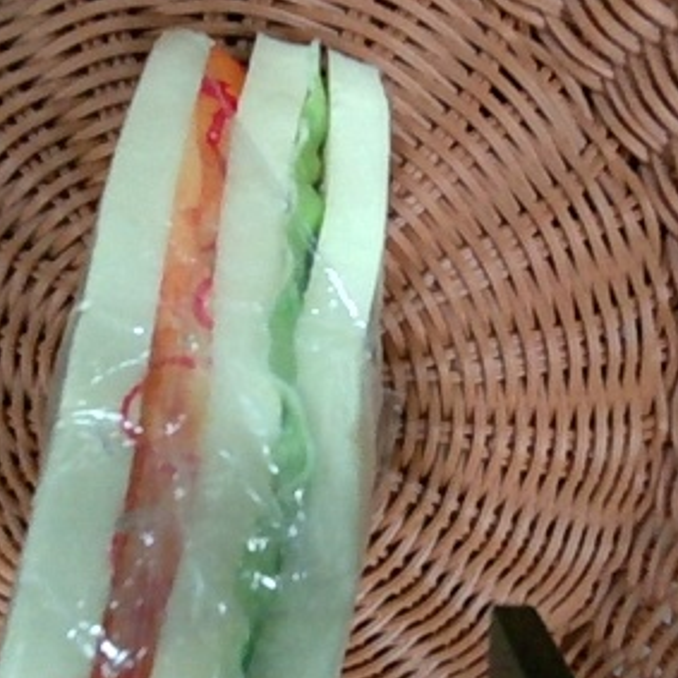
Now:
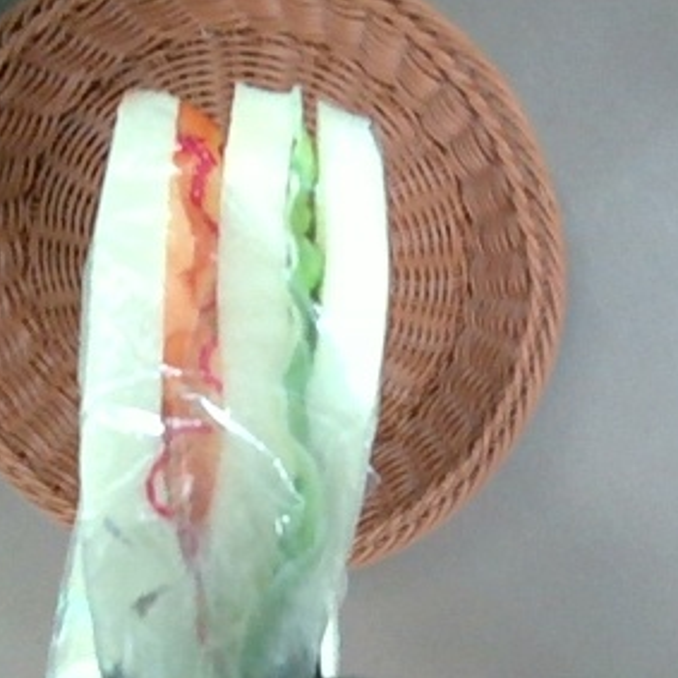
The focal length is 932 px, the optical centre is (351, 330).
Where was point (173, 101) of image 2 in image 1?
moved
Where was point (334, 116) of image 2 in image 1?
moved
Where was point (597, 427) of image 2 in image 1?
out of view
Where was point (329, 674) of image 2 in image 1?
on the gripper
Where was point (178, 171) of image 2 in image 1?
moved
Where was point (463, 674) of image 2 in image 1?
out of view
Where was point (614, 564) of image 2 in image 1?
out of view
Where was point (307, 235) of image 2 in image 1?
moved
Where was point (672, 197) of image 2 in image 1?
out of view
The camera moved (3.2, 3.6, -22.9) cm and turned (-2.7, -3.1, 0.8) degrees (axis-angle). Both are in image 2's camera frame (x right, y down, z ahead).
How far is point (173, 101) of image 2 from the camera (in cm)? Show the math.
In image 1: it moved, so can't triangulate
Depth by eye ≈ 16.8 cm
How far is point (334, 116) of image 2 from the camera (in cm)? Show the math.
In image 1: it moved, so can't triangulate
Depth by eye ≈ 17.7 cm
